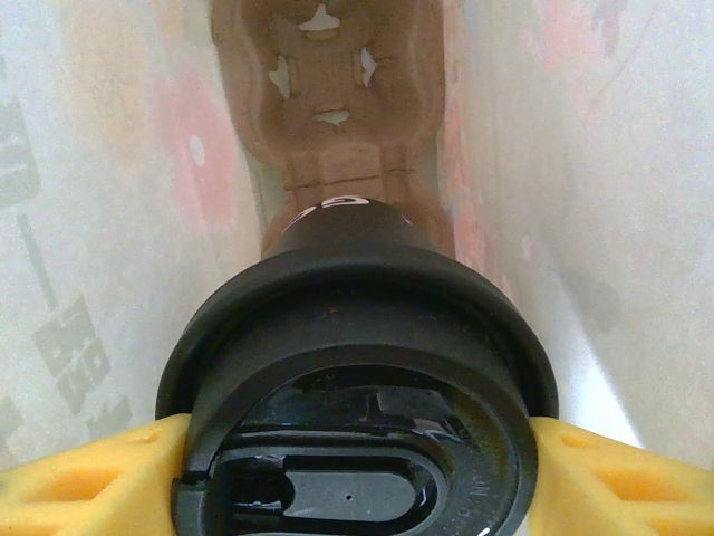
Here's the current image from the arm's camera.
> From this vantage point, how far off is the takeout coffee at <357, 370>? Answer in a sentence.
The takeout coffee at <357, 370> lies at roughly 74 millimetres from the camera.
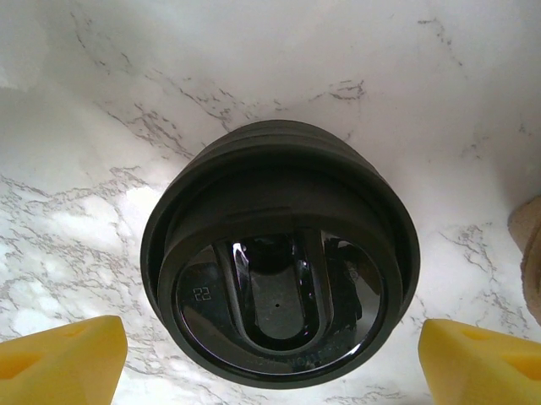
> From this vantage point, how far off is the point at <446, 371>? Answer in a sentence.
The point at <446, 371> lies at roughly 80 millimetres from the camera.
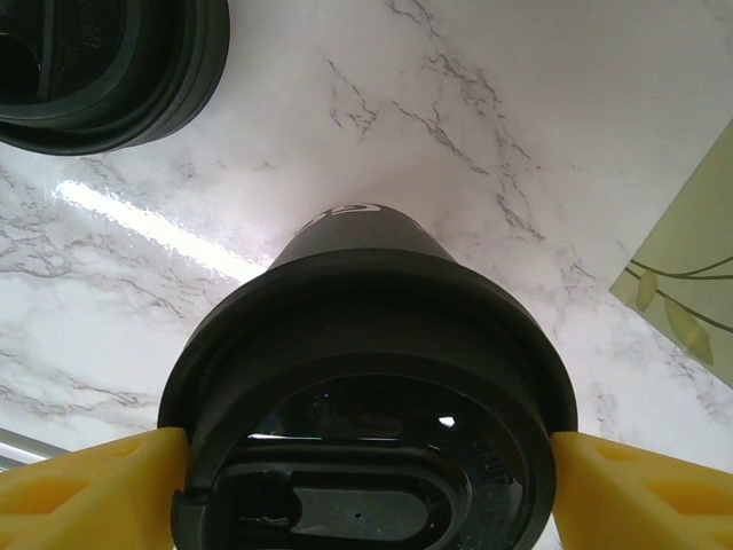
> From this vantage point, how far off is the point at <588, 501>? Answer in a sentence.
The point at <588, 501> lies at roughly 77 millimetres from the camera.
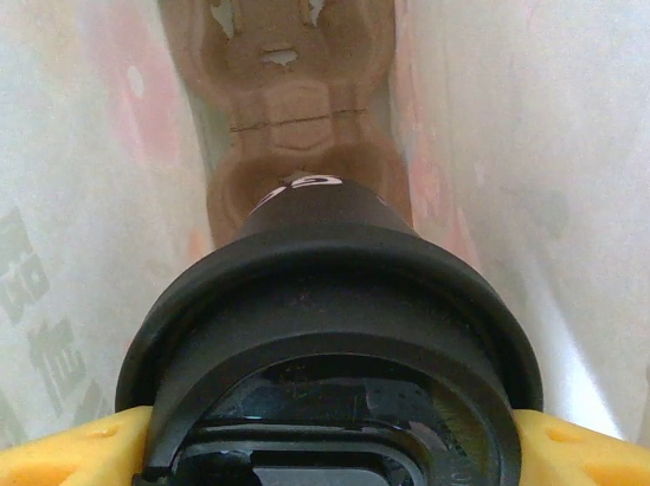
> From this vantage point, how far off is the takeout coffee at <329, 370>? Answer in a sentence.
The takeout coffee at <329, 370> lies at roughly 74 millimetres from the camera.
